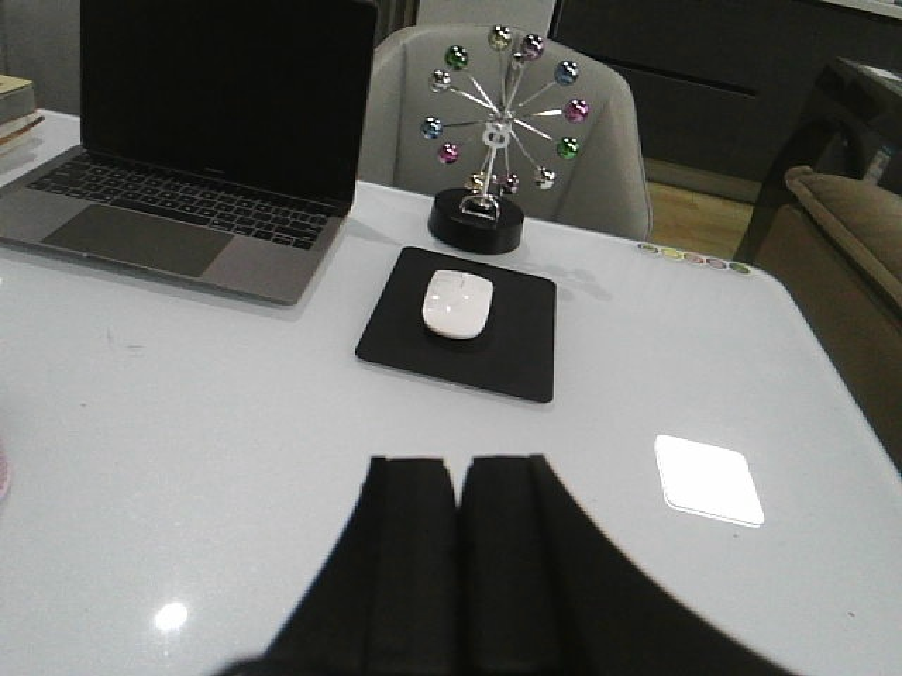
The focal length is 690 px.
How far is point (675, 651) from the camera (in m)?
0.069
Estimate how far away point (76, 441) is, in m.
0.435
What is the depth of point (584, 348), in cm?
63.2
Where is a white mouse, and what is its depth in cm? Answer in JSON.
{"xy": [458, 296], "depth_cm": 61.6}
